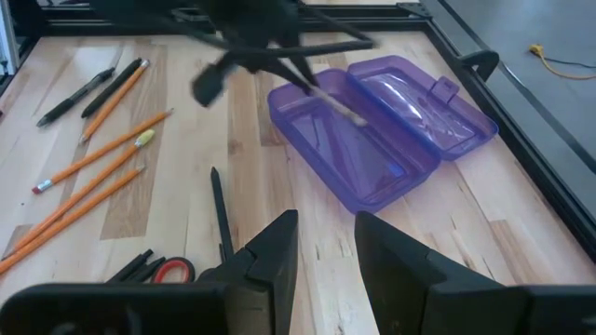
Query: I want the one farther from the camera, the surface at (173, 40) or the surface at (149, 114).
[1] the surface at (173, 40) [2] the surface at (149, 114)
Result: [1]
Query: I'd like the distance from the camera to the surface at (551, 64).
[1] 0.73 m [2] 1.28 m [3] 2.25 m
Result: [3]
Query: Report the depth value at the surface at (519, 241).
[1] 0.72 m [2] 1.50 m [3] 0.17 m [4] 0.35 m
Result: [4]
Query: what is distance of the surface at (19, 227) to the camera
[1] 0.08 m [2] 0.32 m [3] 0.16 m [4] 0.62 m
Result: [2]
